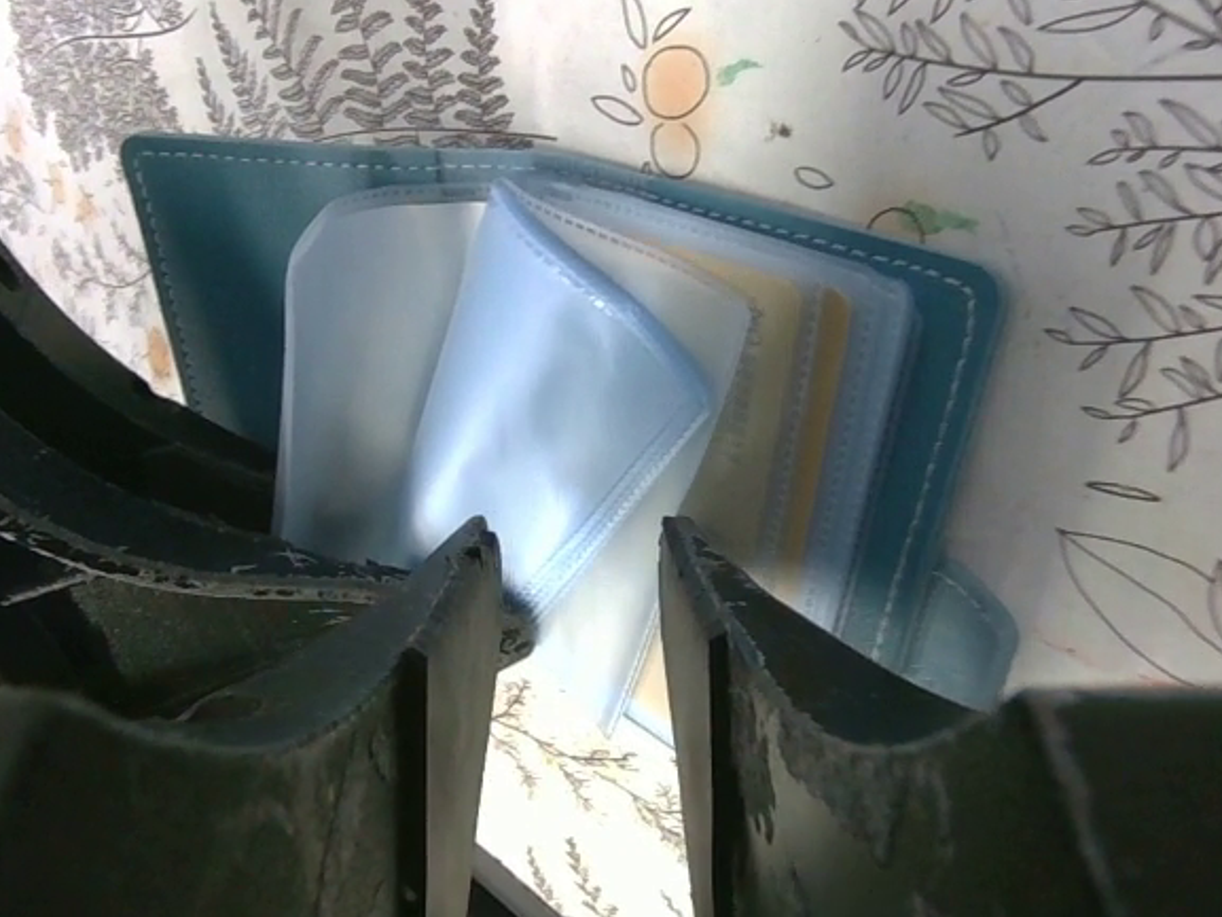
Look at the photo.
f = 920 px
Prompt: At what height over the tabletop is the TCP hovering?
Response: 22 millimeters

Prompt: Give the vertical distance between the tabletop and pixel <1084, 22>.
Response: 0 millimeters

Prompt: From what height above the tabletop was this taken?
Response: 117 millimeters

